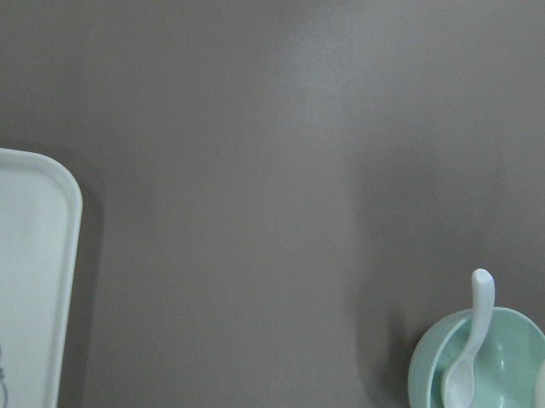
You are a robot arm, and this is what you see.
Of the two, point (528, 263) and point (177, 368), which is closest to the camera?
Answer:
point (177, 368)
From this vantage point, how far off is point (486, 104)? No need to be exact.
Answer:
16 inches
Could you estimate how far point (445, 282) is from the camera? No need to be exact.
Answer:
14 inches
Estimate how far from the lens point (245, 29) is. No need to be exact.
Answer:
13 inches
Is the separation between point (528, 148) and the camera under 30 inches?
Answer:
yes
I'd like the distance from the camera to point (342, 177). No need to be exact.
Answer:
13 inches
